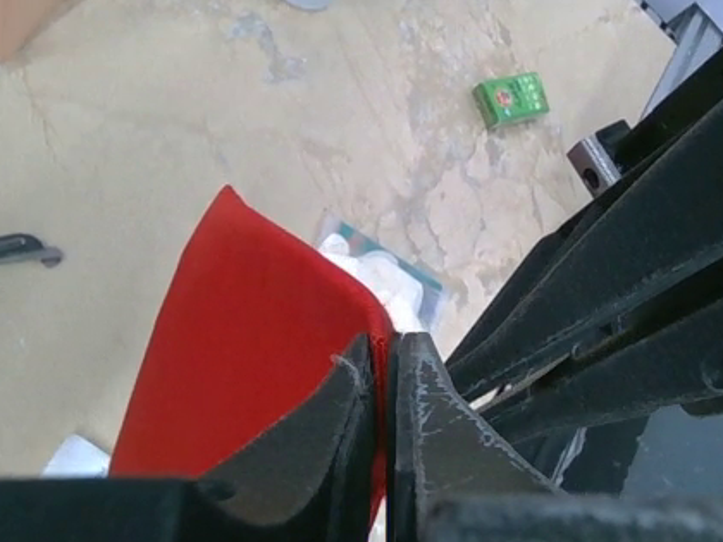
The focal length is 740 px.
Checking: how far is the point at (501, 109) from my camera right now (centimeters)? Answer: 54.7
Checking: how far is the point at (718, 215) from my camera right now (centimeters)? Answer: 12.0
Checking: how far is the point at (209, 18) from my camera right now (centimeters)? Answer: 48.0
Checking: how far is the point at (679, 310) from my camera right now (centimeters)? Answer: 13.1
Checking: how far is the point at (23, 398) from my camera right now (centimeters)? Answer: 37.9
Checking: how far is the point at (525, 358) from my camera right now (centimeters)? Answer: 14.5
